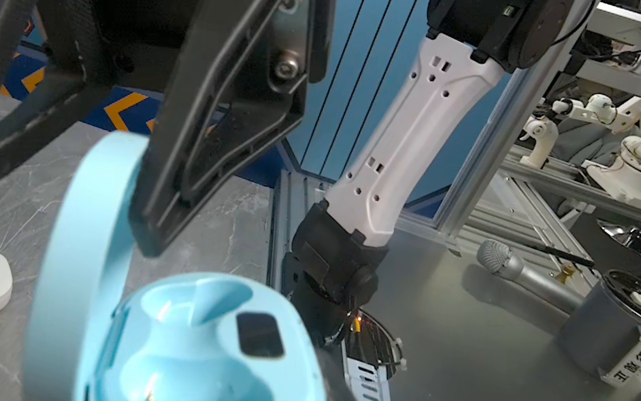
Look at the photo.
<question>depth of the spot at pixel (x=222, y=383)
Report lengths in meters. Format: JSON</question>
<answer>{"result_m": 0.079}</answer>
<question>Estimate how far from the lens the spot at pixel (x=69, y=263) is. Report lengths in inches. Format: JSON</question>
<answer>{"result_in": 2.7}</answer>
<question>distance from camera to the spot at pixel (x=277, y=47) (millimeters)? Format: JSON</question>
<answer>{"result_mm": 128}</answer>
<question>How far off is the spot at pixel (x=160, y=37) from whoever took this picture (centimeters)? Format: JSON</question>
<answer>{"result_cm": 14.3}</answer>
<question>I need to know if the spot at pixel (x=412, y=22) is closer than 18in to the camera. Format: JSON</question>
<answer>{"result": false}</answer>
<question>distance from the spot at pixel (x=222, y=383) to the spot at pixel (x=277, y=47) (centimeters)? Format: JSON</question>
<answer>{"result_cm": 8.5}</answer>
